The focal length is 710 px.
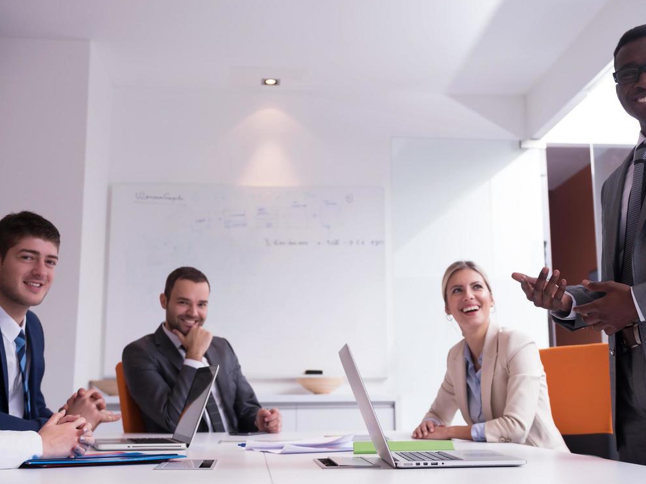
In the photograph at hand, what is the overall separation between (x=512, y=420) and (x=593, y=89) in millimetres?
2819

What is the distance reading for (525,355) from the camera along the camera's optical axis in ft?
8.29

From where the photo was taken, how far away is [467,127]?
5402mm

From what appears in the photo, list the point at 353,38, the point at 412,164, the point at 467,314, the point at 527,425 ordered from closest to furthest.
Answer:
1. the point at 527,425
2. the point at 467,314
3. the point at 353,38
4. the point at 412,164

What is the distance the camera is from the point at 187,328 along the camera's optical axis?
11.0ft

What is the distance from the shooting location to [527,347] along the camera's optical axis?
8.39ft

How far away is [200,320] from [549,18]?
2.70 m

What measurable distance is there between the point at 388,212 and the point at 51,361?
8.18ft

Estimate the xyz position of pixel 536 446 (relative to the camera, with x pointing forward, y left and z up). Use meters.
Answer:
(2.41, -0.72, -0.69)

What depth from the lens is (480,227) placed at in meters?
5.30

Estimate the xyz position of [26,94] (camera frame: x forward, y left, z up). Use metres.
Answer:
(4.48, 1.86, 0.92)

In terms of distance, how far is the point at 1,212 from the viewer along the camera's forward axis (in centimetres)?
436

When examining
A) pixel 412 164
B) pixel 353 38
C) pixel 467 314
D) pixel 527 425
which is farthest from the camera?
pixel 412 164

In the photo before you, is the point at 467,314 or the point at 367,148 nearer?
the point at 467,314

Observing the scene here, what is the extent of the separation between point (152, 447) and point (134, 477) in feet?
2.18

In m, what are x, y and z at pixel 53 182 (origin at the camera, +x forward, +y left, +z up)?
(4.42, 1.66, 0.37)

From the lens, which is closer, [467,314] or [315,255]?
[467,314]

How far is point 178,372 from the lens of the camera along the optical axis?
10.3ft

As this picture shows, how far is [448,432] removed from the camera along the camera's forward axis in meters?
2.32

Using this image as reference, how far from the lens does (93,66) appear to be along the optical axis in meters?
4.65

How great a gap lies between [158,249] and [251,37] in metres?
1.60

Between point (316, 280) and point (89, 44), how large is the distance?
7.13 ft
